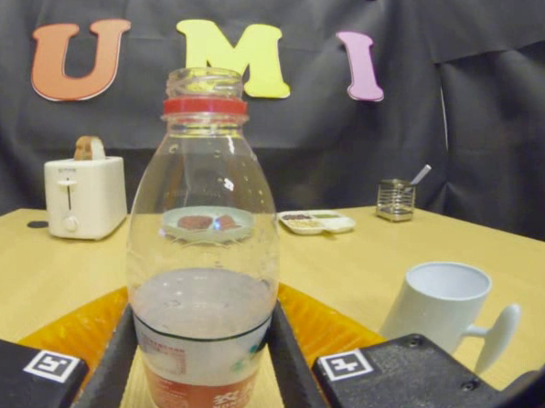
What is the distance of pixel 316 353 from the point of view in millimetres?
92

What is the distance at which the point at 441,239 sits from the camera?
546 mm

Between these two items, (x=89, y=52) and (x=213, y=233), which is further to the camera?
(x=89, y=52)

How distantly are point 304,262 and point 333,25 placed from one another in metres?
0.957

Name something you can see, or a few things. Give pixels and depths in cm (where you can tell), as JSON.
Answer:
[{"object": "white cup", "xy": [441, 304]}, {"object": "glass jar", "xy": [395, 199]}, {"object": "small dish", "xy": [316, 221], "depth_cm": 64.5}, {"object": "orange coaster", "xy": [329, 327], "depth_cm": 10.9}, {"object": "toaster", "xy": [85, 195], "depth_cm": 44.0}, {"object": "bottle", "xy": [203, 263], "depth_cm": 9.6}]

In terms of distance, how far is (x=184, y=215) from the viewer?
0.307ft

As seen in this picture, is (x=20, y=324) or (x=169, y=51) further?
(x=169, y=51)

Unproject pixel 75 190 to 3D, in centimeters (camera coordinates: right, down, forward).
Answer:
(-33.3, -2.1, 43.2)

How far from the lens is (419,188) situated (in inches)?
42.37

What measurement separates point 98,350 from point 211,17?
3.273ft

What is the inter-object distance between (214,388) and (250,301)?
0.054 m

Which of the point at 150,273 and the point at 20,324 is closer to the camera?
the point at 150,273

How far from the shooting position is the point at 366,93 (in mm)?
949

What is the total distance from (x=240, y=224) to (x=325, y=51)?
1.004 m

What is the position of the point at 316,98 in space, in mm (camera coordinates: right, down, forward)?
(154, -373, 886)

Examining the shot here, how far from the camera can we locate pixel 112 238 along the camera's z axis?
0.482 metres

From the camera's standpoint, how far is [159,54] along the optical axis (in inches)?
28.16

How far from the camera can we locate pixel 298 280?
14.89 inches
